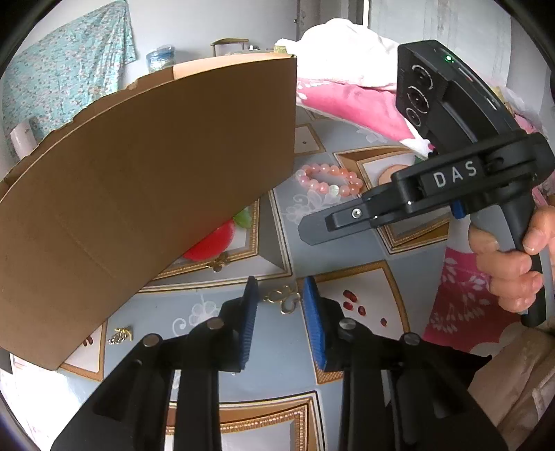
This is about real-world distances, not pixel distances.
- line length the point at 186,128 to the point at 438,288: 191 mm.
- the point at 369,386/the point at 181,221 farther from lens: The point at 181,221.
- dist the point at 344,276 to the point at 181,221: 109 mm.
- 3D distance between the point at 369,386 and the point at 258,221: 135 mm.
- the point at 186,128 camera distance: 91 mm.
